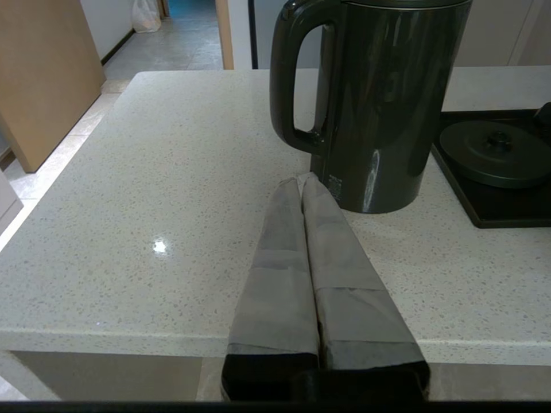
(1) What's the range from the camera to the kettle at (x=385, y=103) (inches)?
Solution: 14.3 in
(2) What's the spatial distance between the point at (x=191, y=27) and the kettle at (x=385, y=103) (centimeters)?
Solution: 462.3 cm
